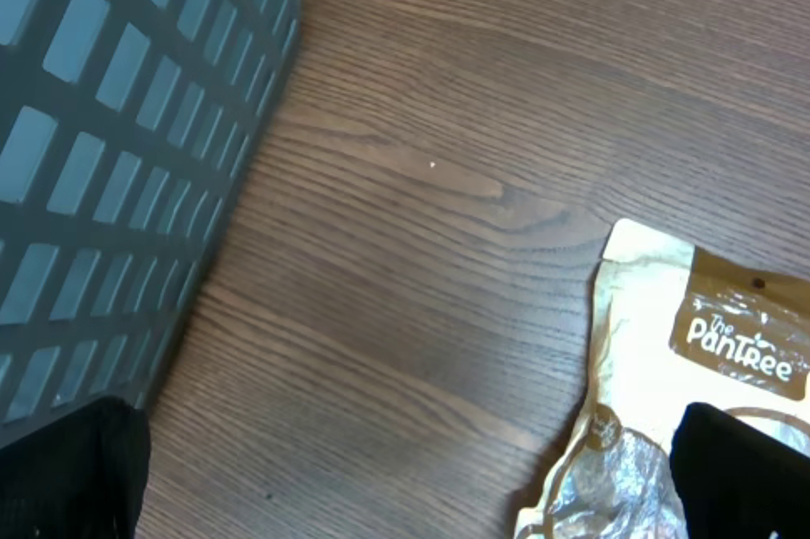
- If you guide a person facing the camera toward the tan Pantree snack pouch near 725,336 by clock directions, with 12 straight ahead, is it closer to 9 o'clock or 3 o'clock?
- 9 o'clock
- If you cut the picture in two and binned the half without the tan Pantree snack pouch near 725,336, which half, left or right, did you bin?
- Left
